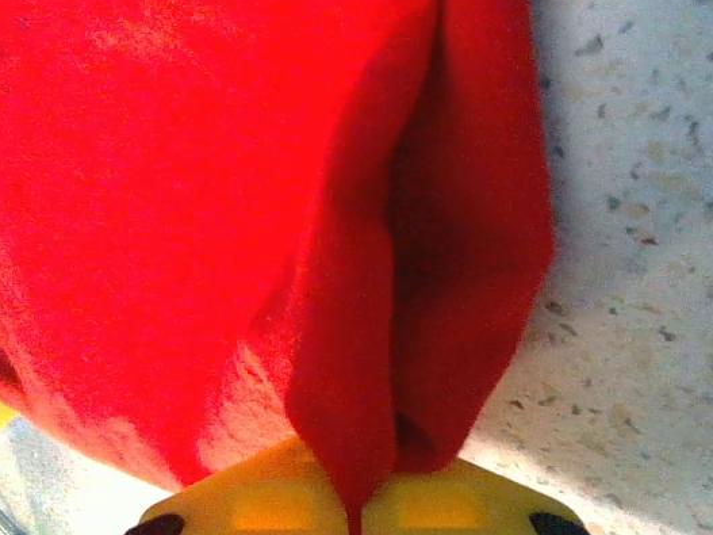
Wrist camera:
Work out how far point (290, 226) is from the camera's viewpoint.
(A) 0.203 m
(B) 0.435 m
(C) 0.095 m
C
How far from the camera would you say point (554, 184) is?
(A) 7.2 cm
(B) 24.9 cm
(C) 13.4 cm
A
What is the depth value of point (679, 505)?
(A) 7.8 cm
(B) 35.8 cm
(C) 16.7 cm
A
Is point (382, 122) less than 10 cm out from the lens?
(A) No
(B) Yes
B
